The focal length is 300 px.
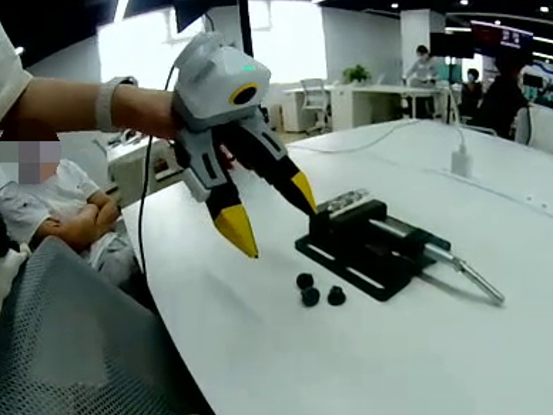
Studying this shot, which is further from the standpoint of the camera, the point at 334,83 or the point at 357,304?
the point at 334,83

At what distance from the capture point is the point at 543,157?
69.1 cm

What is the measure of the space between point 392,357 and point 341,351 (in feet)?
0.14

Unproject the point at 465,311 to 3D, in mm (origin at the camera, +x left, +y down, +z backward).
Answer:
(-178, 92, -232)

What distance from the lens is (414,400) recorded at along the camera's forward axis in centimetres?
16.8

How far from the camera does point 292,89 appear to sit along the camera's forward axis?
4786 millimetres

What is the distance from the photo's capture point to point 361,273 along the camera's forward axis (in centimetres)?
31.2

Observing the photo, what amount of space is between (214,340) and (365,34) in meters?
6.05

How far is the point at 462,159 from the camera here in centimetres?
51.5

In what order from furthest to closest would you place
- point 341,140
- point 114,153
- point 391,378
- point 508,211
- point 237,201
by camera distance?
point 114,153 > point 341,140 > point 508,211 > point 237,201 > point 391,378

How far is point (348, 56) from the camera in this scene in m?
4.96

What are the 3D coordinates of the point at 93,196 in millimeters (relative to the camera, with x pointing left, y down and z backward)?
(698, -86, -1006)

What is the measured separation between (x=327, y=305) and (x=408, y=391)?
11.8 cm

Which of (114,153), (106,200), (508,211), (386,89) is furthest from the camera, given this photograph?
(386,89)

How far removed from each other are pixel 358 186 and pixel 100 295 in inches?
17.70

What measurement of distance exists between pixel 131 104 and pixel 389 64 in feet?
20.17

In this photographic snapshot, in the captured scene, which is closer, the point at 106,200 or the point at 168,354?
the point at 168,354

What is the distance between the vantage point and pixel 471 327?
0.703 feet

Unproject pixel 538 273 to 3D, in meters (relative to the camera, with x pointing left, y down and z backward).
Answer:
(-0.308, 0.060, -0.255)

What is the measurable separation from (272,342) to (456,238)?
273mm

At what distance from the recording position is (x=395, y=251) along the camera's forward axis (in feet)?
0.99

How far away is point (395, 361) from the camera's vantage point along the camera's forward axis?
0.20 metres

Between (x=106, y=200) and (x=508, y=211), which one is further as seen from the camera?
(x=106, y=200)
